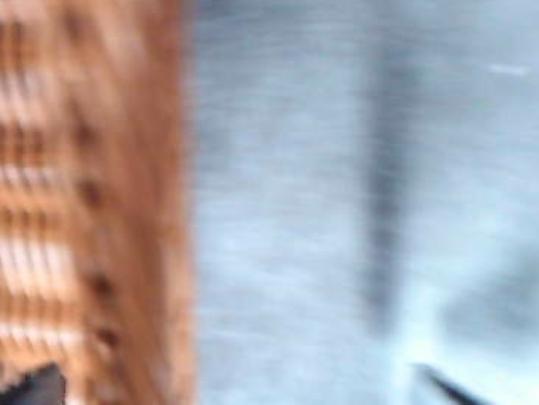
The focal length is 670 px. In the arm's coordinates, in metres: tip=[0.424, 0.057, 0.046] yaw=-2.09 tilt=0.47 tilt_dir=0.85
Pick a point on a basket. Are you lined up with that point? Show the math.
Basket: pixel (25, 12)
Where the gripper would land: (296, 331)
Offset right in the image ~ -0.048 m
Offset up in the image ~ 0.069 m
Image right, in the arm's axes = (cos(yaw), sin(yaw)) = (cos(-2.09), sin(-2.09)) = (-0.496, -0.868)
Image up, in the arm's axes = (-sin(yaw), cos(yaw)) = (0.868, -0.496)
Move = offset right * image right + offset up * image up = -0.048 * (-0.496, -0.868) + 0.069 * (0.868, -0.496) = (0.084, 0.007) m
Goal = tip + move = (0.424, 0.057) + (0.084, 0.007) = (0.508, 0.064) m
Distance to move = sqrt(0.084**2 + 0.007**2) = 0.084 m
Lined up (within 0.02 m)? 0.084 >= 0.02, so no
